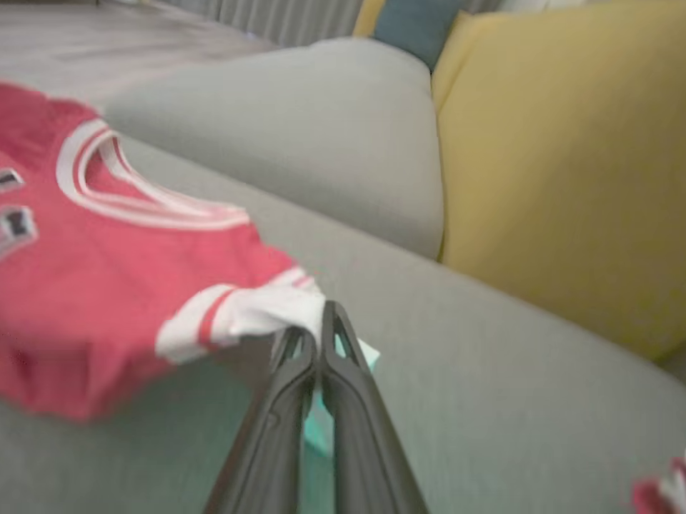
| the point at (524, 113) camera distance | 20.3 inches |
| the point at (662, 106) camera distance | 13.5 inches |
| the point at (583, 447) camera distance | 8.6 inches |
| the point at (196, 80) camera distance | 23.2 inches |
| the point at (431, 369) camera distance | 8.7 inches |
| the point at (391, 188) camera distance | 20.9 inches |
